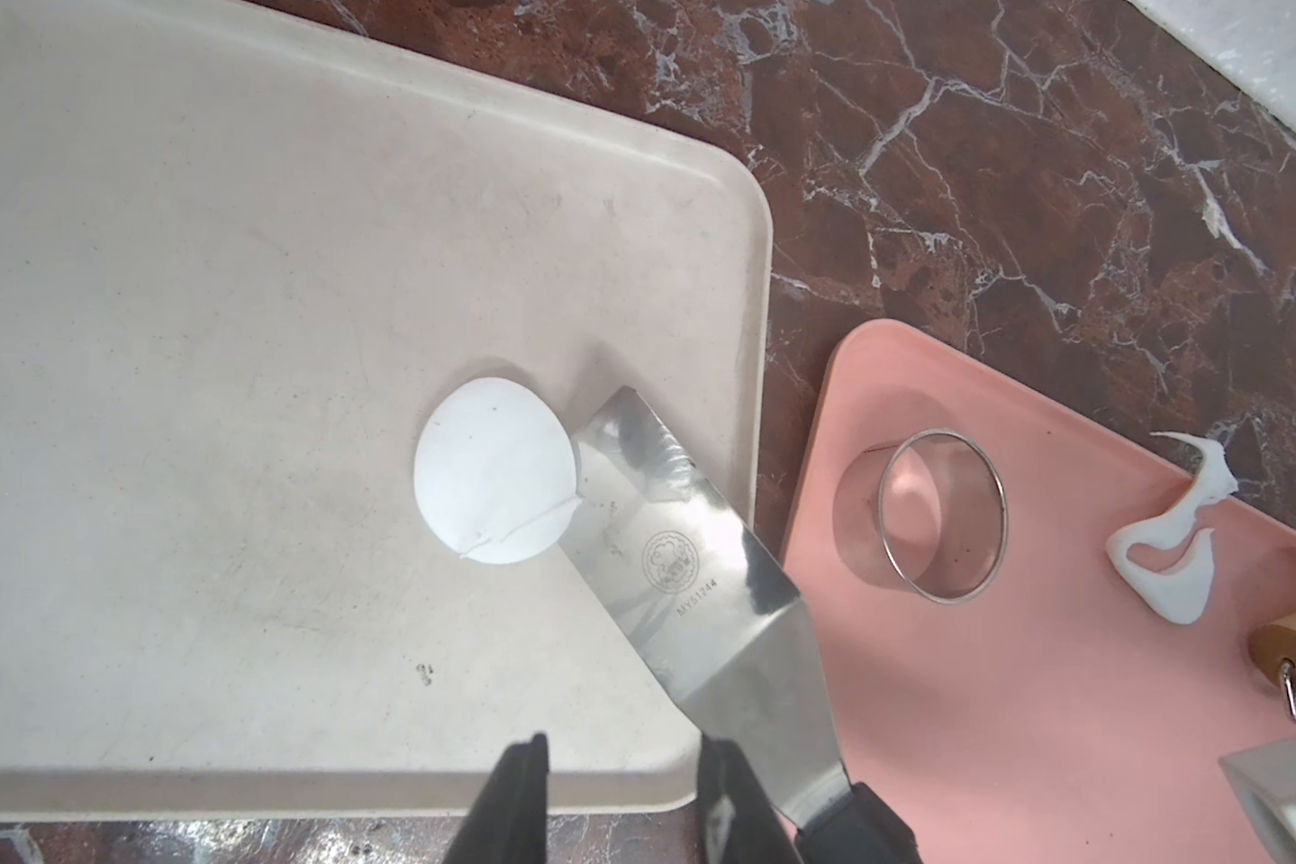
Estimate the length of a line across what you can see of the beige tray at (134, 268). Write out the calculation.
Physical size ~ 27.5 cm
Edge pixels: (266, 10), (266, 816)
Size in pixels = 816 - 10 = 806 px
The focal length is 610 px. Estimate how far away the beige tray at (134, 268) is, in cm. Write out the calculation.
Depth = focal length * physical size / size in pixels = 610 * 27.5 / 806 = 20.8 cm
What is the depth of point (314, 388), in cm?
23.0
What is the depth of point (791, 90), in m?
0.31
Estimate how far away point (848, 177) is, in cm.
31.7
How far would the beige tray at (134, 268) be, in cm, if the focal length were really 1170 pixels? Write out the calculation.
Depth = focal length * physical size / size in pixels = 1170 * 27.5 / 806 = 39.9 cm
